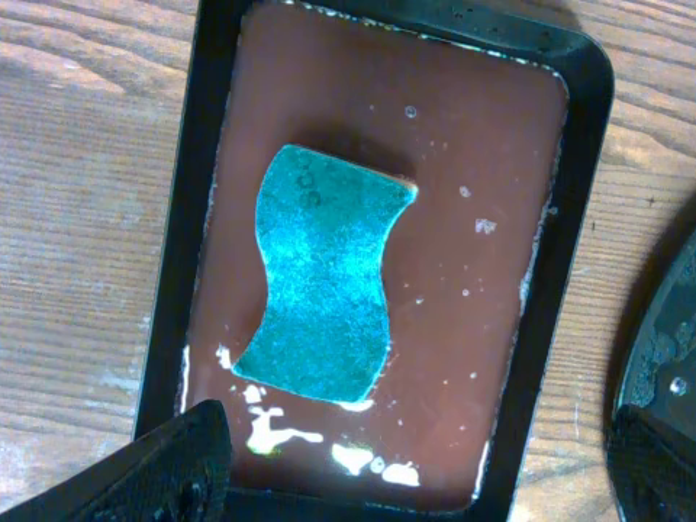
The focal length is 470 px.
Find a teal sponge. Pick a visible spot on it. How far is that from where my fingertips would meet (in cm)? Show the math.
Where the fingertips would meet: at (414, 428), depth ≈ 9.5 cm
Teal sponge: at (322, 276), depth ≈ 22.1 cm
Forward = object depth − fingertip depth = 22.1 − 9.5 = 12.6 cm
Right of the fingertips ≈ -4.4 cm
Down from the fingertips ≈ -2.7 cm
Straight-line distance = √(forward² + right² + down²) = √(12.6² + (-4.4)² + (-2.7)²) = 13.6 cm
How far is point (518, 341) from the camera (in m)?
0.265
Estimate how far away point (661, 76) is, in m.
0.262
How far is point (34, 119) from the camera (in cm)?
22.8
